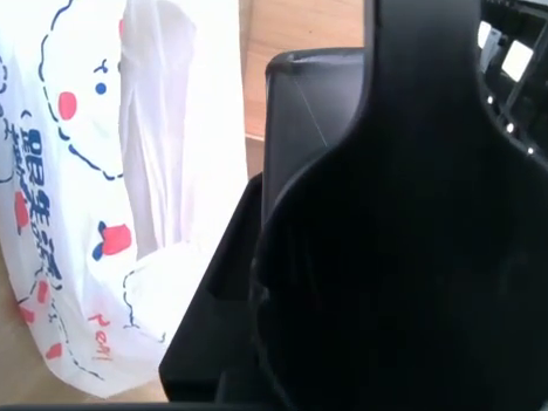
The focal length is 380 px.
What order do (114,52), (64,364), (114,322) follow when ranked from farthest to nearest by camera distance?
(64,364)
(114,322)
(114,52)

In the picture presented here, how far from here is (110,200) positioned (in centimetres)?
21.6

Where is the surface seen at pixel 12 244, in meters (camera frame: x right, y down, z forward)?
(-0.174, 0.026, 0.268)

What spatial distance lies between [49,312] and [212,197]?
16.2cm

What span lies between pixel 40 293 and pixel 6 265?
0.03m

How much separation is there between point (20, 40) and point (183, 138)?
6.35 inches

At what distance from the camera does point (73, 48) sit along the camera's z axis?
197 millimetres

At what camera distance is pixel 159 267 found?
0.39 metres

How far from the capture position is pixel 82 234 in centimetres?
22.7

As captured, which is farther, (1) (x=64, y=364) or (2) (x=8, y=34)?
(1) (x=64, y=364)

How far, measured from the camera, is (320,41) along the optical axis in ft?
2.12

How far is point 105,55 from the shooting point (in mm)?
194

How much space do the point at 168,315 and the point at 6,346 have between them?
121 mm

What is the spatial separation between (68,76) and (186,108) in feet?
0.47

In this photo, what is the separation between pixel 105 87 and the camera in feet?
0.65

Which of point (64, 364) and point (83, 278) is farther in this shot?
point (64, 364)

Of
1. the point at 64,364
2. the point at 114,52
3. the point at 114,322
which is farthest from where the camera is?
the point at 64,364

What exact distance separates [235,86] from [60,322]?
229 millimetres

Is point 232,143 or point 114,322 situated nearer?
point 114,322

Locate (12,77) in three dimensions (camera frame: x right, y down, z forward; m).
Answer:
(-0.137, -0.067, 0.210)

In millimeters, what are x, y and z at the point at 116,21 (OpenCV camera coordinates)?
(-77, -91, 193)

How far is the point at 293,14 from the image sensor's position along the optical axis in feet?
2.09

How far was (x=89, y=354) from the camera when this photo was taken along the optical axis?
0.30m
